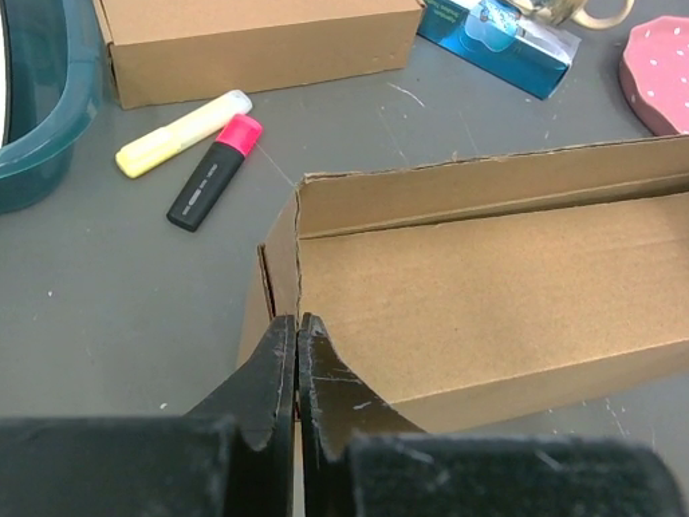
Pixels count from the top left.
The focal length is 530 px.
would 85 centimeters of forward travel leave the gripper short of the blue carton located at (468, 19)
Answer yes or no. no
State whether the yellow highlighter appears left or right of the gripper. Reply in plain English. It's left for the yellow highlighter.
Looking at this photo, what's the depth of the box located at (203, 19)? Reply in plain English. Looks like 39.1 centimeters.
